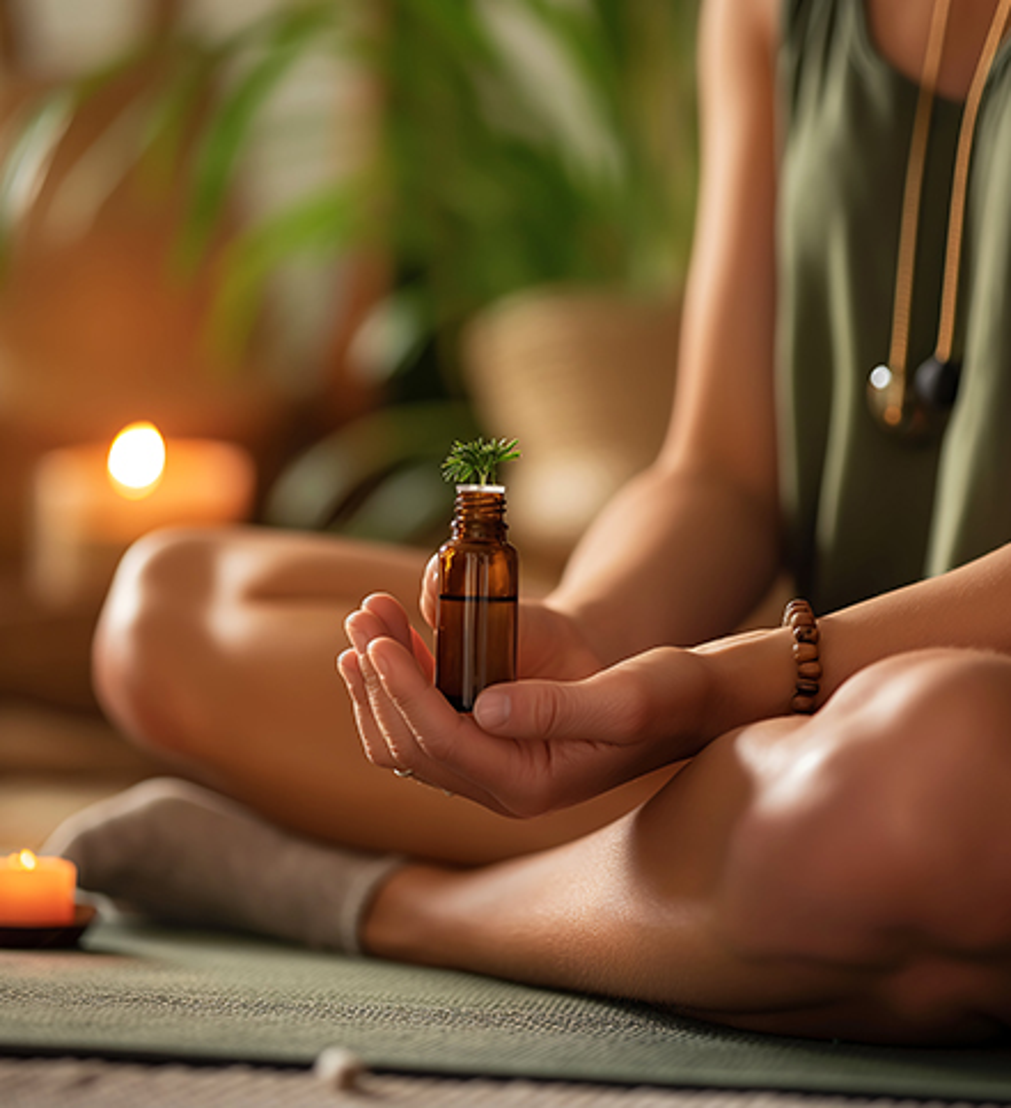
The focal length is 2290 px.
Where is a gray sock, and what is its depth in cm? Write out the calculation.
Location: (218, 865)
Opposite edges: (58, 829), (370, 902)
Size in the image = sqrt((370 - 58)**2 + (902 - 829)**2) = 320 px
True size ~ 16.5 cm
Distance = focal length * true size / size in the image = 2290 * 16.5 / 320 = 118.1 cm
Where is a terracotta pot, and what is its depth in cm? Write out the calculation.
Location: (571, 402)
Opposite edges: (542, 572), (592, 292)
Size in the image = sqrt((592 - 542)**2 + (572 - 292)**2) = 284 px
True size ~ 20.7 cm
Distance = focal length * true size / size in the image = 2290 * 20.7 / 284 = 166.9 cm
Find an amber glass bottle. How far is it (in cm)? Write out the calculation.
Location: (475, 597)
Opposite edges: (468, 709), (482, 485)
Size in the image = sqrt((482 - 468)**2 + (709 - 485)**2) = 224 px
True size ~ 8.9 cm
Distance = focal length * true size / size in the image = 2290 * 8.9 / 224 = 91.0 cm
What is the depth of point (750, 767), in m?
0.891
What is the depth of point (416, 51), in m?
2.070
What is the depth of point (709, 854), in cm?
89.3
